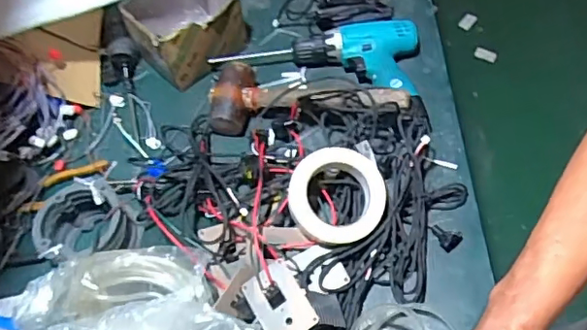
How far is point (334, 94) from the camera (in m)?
0.729
